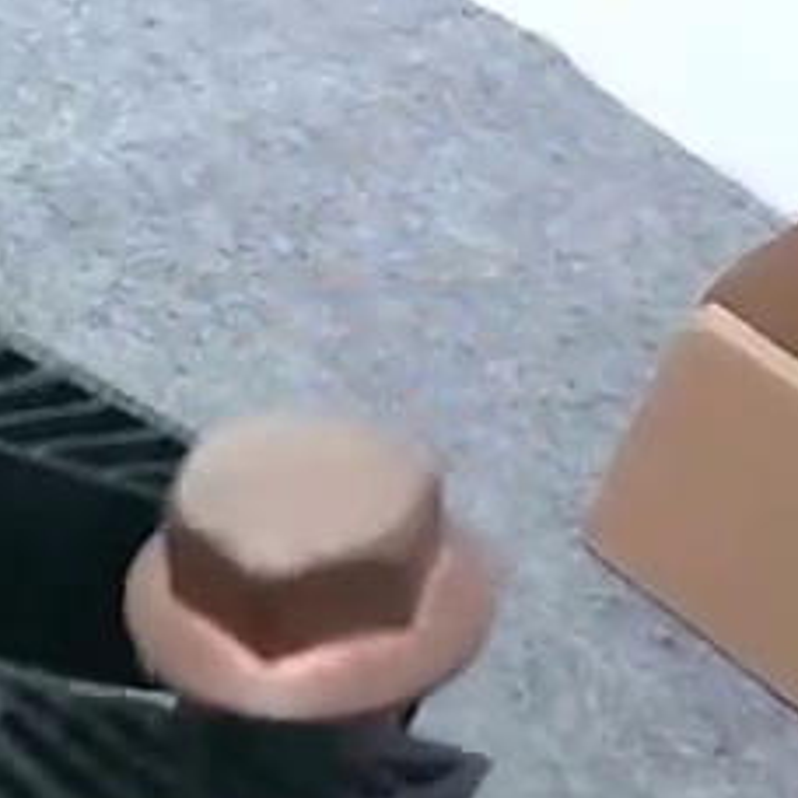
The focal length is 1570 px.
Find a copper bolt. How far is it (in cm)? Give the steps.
Location: (309, 586)
Edge pixels: (131, 568), (488, 568)
Apparent size = 488 - 131 = 357 px
True size: about 2.0 cm
Depth = focal length * true size / apparent size = 1570 * 2.0 / 357 = 8.8 cm
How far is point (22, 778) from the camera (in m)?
0.081
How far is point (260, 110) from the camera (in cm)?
45.1
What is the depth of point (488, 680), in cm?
32.5
